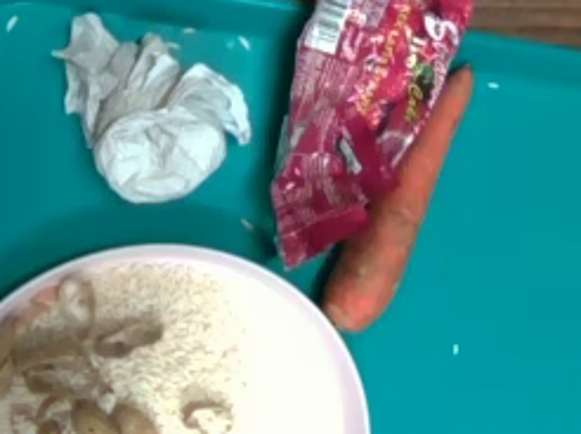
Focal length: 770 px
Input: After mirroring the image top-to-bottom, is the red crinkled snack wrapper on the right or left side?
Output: right
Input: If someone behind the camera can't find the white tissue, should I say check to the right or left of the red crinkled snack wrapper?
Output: left
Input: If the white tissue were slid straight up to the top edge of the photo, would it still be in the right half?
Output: no
